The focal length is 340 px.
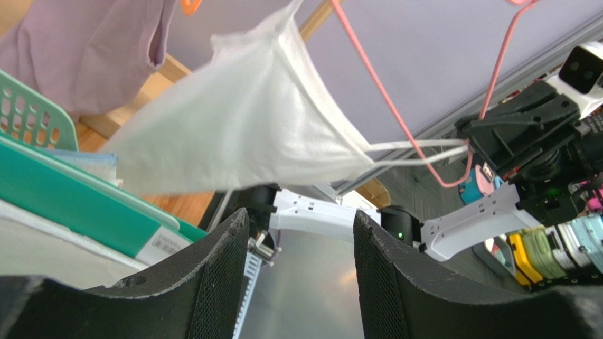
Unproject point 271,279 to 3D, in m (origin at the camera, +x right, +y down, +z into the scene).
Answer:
(-0.062, 0.230, 0.712)

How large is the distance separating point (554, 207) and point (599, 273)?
12.495ft

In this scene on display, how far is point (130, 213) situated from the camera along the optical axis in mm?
282

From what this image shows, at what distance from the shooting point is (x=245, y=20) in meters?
0.72

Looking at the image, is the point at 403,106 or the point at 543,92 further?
the point at 403,106

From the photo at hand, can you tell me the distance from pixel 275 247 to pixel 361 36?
0.48 m

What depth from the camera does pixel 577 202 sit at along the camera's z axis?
414 mm

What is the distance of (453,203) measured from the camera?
139.27 inches

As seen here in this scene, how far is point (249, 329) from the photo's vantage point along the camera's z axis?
628 millimetres

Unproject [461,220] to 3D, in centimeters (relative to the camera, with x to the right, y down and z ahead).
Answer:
(26.1, 8.3, 55.6)

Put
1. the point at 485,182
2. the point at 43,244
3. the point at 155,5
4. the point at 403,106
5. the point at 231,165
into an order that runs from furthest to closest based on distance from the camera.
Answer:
the point at 485,182 > the point at 403,106 > the point at 155,5 > the point at 231,165 > the point at 43,244

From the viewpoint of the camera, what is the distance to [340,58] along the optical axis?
0.74 meters

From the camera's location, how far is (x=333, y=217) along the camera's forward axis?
1.943 ft

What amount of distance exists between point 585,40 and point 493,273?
322.2 centimetres

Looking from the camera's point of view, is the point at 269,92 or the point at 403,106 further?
the point at 403,106

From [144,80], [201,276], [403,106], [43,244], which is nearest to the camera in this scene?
[201,276]

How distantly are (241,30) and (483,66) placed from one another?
509mm

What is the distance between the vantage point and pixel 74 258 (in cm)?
30.3

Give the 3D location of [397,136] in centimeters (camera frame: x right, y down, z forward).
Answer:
(23.8, -8.1, 84.7)

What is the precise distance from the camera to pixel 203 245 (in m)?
0.10

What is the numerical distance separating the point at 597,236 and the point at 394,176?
1965mm

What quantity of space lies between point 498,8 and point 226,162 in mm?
570
